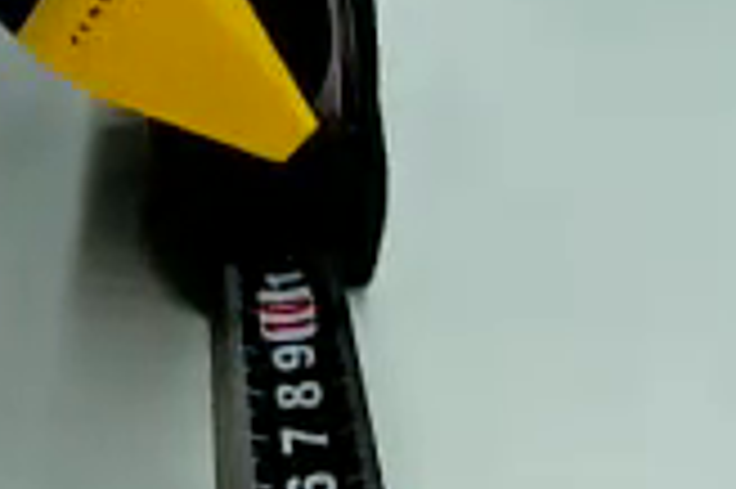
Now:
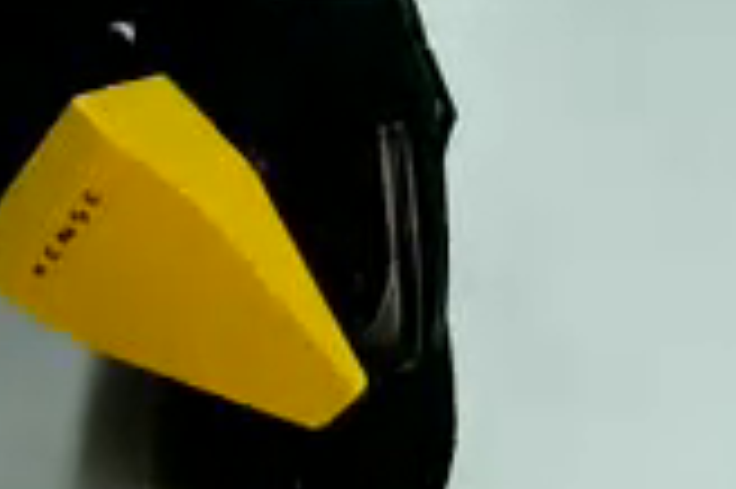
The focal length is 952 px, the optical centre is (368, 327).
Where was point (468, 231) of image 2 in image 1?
[406, 81]
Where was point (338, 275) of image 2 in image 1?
[290, 68]
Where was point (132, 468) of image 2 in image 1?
[118, 266]
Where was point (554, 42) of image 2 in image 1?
out of view
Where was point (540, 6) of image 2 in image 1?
out of view
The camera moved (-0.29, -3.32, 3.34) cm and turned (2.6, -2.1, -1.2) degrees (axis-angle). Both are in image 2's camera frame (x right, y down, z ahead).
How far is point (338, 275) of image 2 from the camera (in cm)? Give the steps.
In image 1: (290, 68)
Lens distortion: too large to triangulate
Depth: about 14.2 cm
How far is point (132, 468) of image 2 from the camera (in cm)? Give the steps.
In image 1: (118, 266)
Lens distortion: too large to triangulate
Depth: about 18.1 cm
